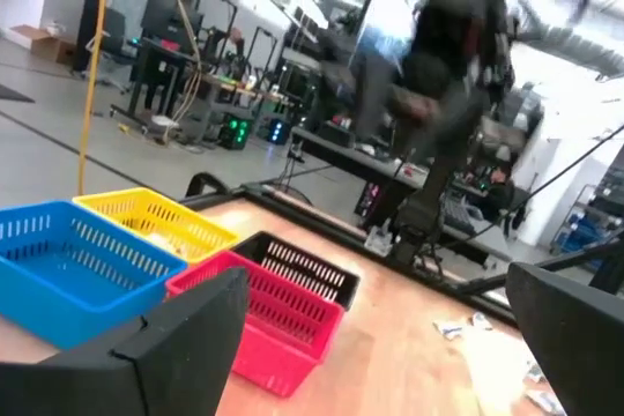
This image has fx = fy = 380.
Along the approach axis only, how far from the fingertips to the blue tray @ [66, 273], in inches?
approximately 8.5 in
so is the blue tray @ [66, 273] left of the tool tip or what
yes
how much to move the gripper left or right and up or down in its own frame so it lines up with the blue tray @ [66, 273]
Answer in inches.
left by 10.8 in, down by 4.8 in
